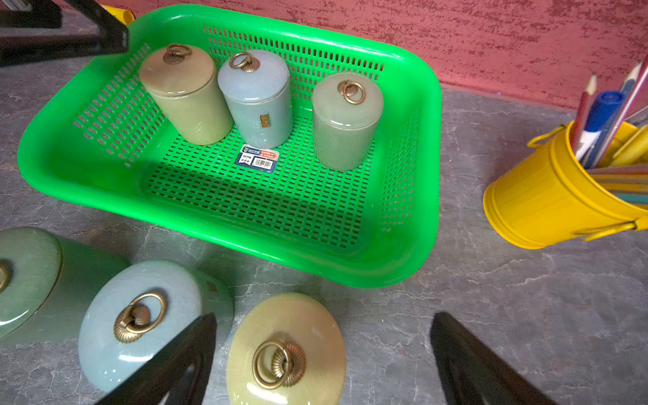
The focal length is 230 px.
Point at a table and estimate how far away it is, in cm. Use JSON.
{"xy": [491, 308], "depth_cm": 25.2}
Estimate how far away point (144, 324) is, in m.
0.150
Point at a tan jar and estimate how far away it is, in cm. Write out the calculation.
Position in the image: (315, 336)
Edge pixels: (230, 348), (345, 348)
Size in pixels = 345 - 230 = 115 px
Real size: about 7.8 cm
Distance = focal length * real size / size in pixels = 230 * 7.8 / 115 = 15.6 cm
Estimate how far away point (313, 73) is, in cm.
31.4
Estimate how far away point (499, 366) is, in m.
0.063
